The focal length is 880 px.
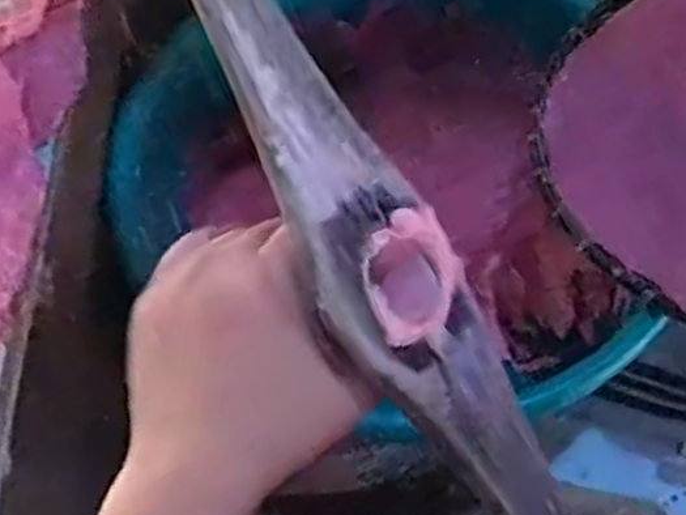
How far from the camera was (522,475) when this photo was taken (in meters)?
0.32

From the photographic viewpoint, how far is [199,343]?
0.30 metres

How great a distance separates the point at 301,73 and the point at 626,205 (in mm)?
400

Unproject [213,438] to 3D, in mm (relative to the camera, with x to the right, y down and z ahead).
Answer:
(-41, 59, 302)

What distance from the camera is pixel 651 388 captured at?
0.68 metres

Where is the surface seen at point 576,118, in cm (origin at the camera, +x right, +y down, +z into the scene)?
(17.6, -10.4, 63.6)

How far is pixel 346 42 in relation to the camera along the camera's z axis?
77.8 centimetres

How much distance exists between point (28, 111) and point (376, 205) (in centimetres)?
34.8

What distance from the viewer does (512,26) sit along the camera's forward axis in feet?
2.39

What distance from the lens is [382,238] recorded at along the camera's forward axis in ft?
0.95

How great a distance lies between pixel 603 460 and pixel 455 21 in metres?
0.39

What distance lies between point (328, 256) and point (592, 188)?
410 millimetres

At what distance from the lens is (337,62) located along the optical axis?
2.554ft

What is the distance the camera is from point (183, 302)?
301mm

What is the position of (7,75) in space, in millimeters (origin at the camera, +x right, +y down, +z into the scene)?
(-203, -114, 582)

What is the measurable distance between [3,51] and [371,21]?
305 mm

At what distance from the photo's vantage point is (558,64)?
65.8 centimetres
